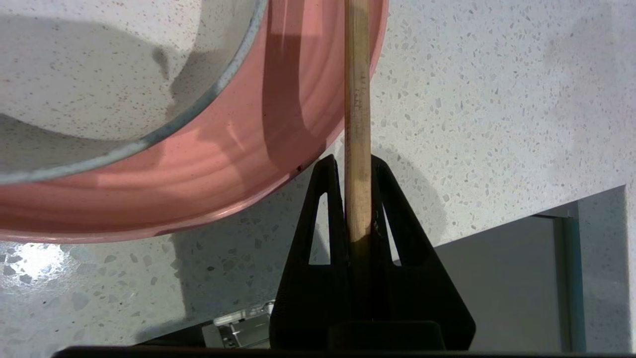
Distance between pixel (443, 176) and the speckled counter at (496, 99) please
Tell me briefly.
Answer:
About 0.07 m.
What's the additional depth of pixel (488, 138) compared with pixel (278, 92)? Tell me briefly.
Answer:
Looks like 0.07 m.
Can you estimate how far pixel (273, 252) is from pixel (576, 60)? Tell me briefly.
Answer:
It comes to 0.28 m.
